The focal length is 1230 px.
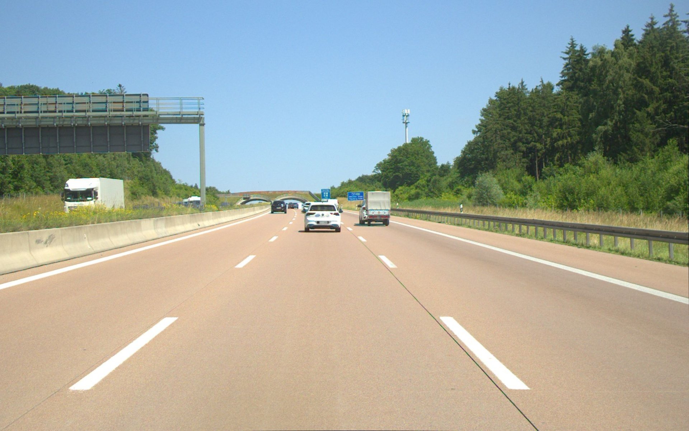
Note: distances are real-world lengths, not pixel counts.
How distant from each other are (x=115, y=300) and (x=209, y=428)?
10.5 metres

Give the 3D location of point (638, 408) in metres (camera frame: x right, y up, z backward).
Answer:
(2.19, -1.45, -9.10)

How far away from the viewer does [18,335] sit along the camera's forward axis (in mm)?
13813

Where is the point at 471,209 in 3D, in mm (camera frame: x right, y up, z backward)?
(8109, 118, -77190)

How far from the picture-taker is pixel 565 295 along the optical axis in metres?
19.7

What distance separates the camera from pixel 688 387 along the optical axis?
33.2 feet

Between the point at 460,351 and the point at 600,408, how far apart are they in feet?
11.6

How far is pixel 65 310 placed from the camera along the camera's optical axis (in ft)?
55.3

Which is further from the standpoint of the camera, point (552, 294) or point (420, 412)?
point (552, 294)

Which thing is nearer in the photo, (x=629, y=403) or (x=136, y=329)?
(x=629, y=403)

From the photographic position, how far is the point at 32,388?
9.99 m

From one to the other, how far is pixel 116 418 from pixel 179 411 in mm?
495

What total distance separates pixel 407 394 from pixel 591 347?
3753 millimetres

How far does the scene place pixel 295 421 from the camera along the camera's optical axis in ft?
27.6

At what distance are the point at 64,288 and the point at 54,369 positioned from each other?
9.87 metres

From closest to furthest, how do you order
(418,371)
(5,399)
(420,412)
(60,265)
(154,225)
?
(420,412)
(5,399)
(418,371)
(60,265)
(154,225)

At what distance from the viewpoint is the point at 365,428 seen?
826cm

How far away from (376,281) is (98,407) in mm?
13956

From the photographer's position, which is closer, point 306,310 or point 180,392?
point 180,392

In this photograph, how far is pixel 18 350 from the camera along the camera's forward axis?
12389 mm

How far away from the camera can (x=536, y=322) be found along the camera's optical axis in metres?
15.3

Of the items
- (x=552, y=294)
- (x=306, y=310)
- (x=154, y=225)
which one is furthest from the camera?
(x=154, y=225)

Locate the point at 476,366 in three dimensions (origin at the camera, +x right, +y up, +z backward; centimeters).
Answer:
(123, -142, -1126)
